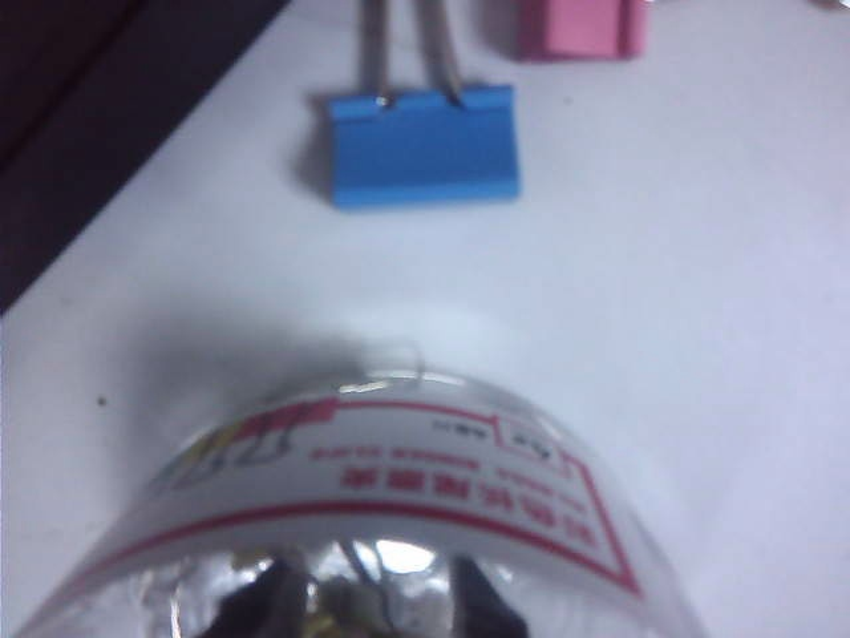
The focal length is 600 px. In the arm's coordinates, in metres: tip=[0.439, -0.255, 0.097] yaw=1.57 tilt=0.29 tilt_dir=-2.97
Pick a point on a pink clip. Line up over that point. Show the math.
Pink clip: pixel (559, 29)
Where the gripper would land: (381, 545)
Error right in the image ≈ 0.023 m
Error up in the image ≈ 0.077 m
Image right, in the arm's axes = (cos(yaw), sin(yaw)) = (cos(1.57), sin(1.57)) = (0.001, 1.000)
Image up, in the arm's axes = (-sin(yaw), cos(yaw)) = (-1.000, 0.001)
Move = error right * image right + error up * image up = 0.023 * (0.001, 1.000) + 0.077 * (-1.000, 0.001) = (-0.077, 0.023) m
Goal = tip + move = (0.439, -0.255) + (-0.077, 0.023) = (0.362, -0.232) m
Distance to move = sqrt((-0.077)^2 + 0.023^2) = 0.080 m
Lined up before moving (within 0.02 m)? 0.080 >= 0.02, so no
